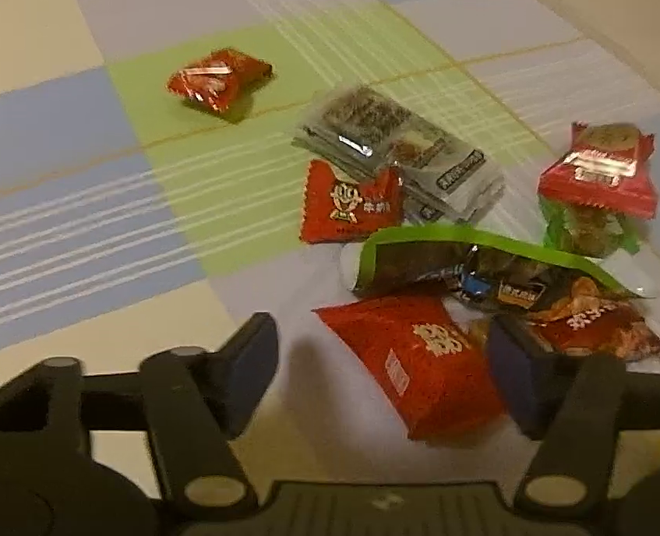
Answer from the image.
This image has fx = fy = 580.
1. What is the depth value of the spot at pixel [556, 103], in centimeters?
29.2
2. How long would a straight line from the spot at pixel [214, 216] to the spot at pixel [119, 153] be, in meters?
0.058
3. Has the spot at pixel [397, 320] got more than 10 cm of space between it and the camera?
yep
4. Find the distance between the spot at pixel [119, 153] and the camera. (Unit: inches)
9.5
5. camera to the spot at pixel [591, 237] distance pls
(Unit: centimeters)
21.6
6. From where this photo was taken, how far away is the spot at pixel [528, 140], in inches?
10.7
